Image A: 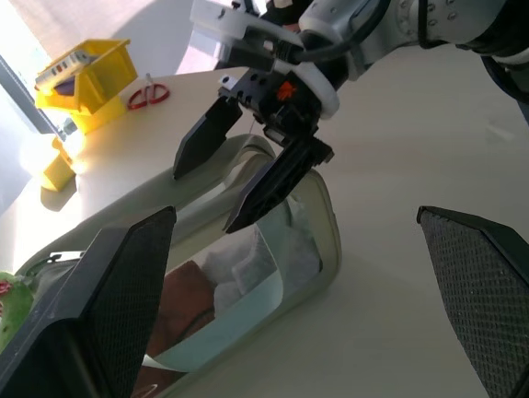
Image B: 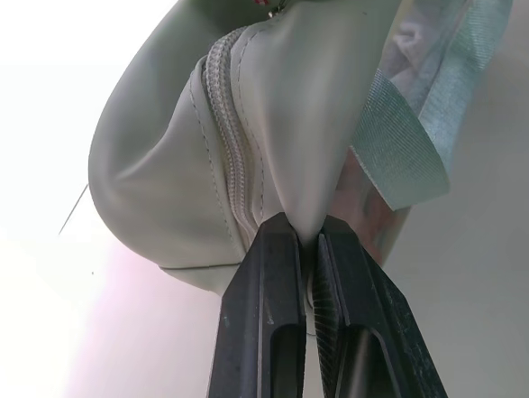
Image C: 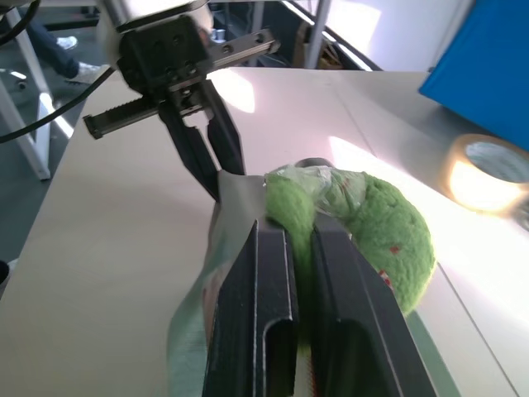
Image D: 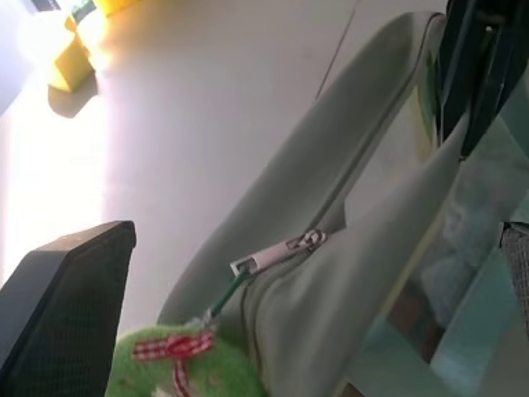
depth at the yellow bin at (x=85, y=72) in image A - 67 centimetres
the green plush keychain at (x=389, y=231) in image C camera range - 10 centimetres
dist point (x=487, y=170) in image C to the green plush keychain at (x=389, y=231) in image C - 41 centimetres
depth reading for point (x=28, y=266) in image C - 29 centimetres
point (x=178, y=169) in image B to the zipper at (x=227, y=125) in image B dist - 2 centimetres
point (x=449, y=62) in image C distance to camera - 48 centimetres
